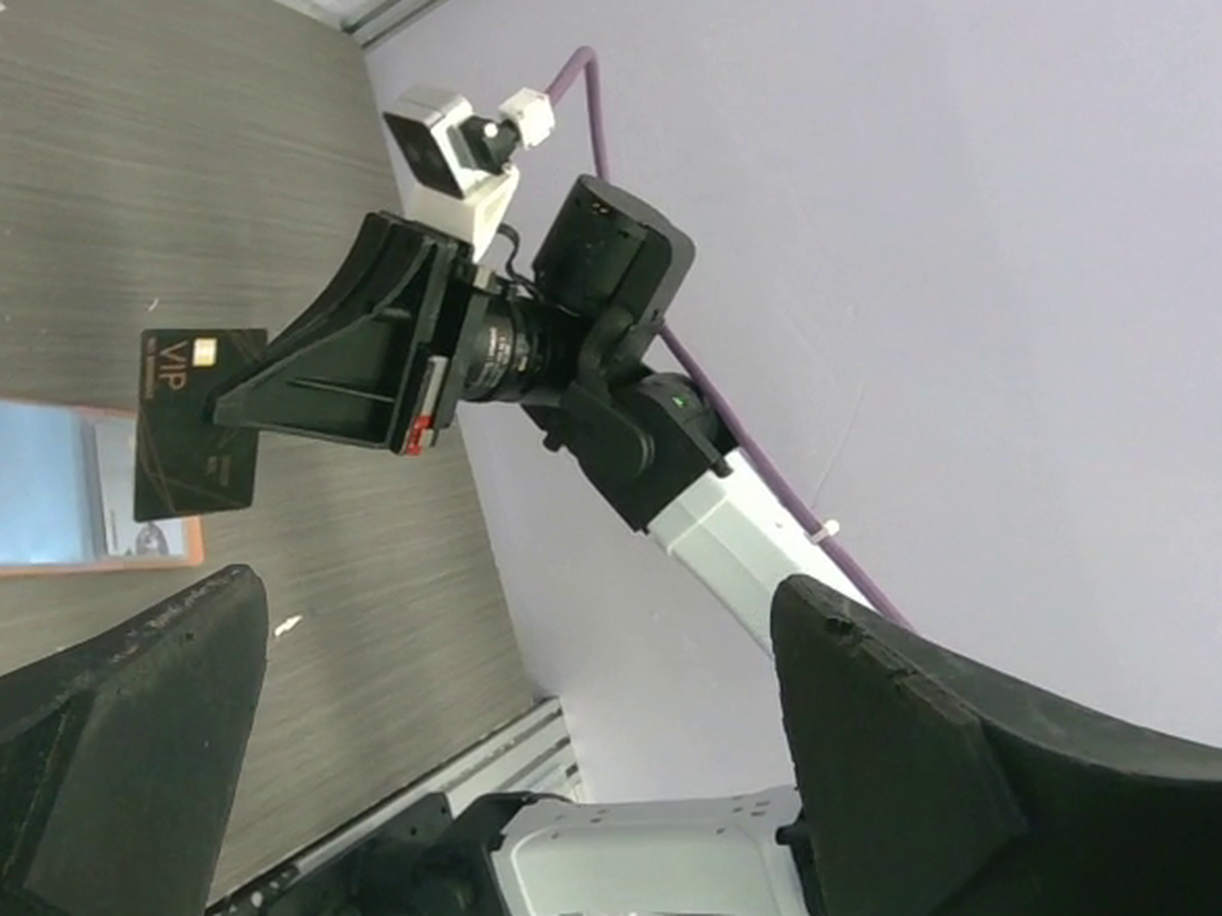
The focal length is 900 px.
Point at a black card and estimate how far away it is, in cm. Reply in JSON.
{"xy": [196, 456], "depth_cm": 38.2}
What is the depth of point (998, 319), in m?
0.68
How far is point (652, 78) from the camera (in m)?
0.79
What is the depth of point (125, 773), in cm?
9.7
